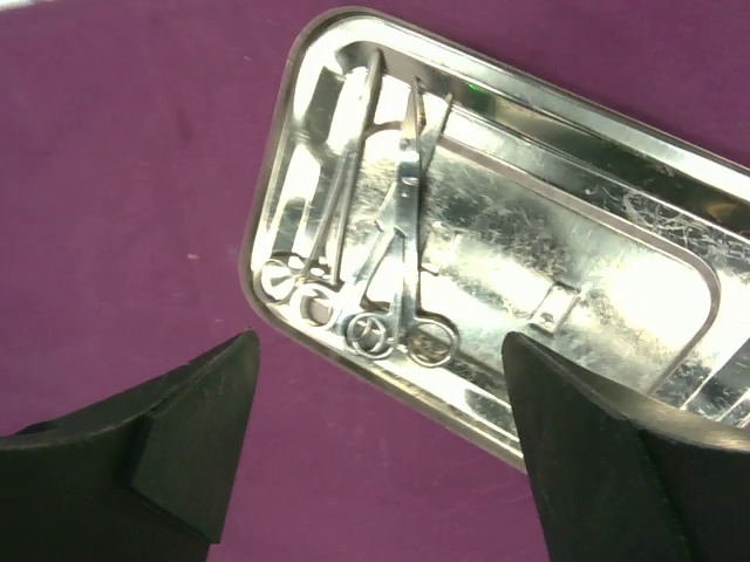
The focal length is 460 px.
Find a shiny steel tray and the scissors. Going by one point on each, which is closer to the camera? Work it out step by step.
Shiny steel tray: pixel (581, 231), depth ~ 19.4 cm
Scissors: pixel (373, 333), depth ~ 24.7 cm
Depths: 19.4 < 24.7
Answer: shiny steel tray
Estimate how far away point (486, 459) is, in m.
0.251
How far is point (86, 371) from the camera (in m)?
0.356
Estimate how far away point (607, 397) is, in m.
0.090
